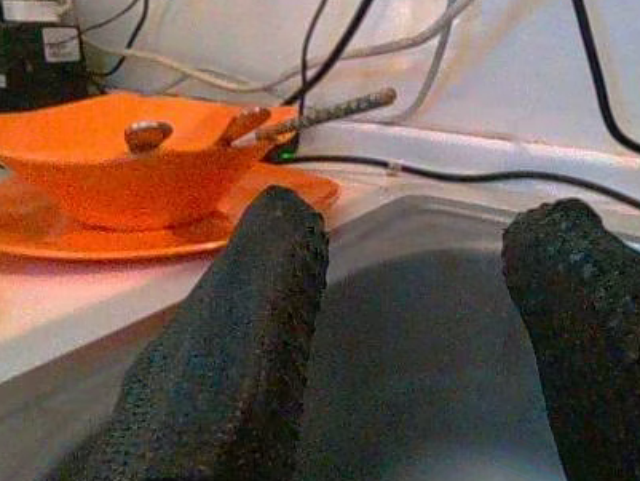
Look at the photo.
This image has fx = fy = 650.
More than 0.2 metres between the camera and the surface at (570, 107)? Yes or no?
yes
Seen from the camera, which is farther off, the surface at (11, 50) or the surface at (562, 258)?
surface at (11, 50)
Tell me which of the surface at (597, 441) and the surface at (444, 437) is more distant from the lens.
surface at (444, 437)
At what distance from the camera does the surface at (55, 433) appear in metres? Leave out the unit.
0.227
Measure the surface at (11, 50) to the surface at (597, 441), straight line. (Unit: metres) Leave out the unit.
0.685
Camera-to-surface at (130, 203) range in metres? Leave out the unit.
0.358
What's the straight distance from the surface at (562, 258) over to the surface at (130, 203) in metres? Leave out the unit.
0.306
